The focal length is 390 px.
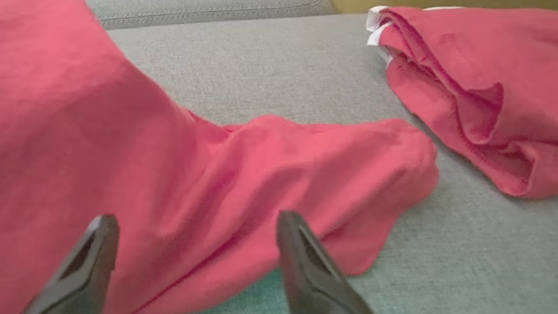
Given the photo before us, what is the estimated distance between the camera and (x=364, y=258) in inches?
6.26

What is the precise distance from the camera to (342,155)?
165 mm

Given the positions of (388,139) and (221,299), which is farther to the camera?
(388,139)

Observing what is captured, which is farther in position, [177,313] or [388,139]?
[388,139]

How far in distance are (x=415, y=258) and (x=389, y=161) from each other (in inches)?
1.58

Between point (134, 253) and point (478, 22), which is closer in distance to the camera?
point (134, 253)

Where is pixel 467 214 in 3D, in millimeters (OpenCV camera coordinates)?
(81, 26, 190)

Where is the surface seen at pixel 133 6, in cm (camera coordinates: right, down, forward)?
(-19.3, -20.2, 51.5)

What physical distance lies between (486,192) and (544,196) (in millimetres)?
25

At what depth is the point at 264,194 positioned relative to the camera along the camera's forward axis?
145 millimetres

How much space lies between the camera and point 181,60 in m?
0.283

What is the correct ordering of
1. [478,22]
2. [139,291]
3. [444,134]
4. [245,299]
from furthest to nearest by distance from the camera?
[478,22] → [444,134] → [245,299] → [139,291]

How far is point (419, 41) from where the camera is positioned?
252mm

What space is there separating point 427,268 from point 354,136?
59mm

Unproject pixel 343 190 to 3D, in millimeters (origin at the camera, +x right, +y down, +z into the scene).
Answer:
(24, 13, 160)

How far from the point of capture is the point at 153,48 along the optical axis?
303mm

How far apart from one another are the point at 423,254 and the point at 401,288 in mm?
20

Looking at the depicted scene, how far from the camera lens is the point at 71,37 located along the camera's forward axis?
0.127 m

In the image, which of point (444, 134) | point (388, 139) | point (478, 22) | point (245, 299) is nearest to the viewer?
point (245, 299)

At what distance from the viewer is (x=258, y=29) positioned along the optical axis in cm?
35.8

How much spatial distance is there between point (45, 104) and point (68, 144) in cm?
1.3

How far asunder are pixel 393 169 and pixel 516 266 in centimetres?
6.1

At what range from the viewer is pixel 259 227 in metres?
0.143
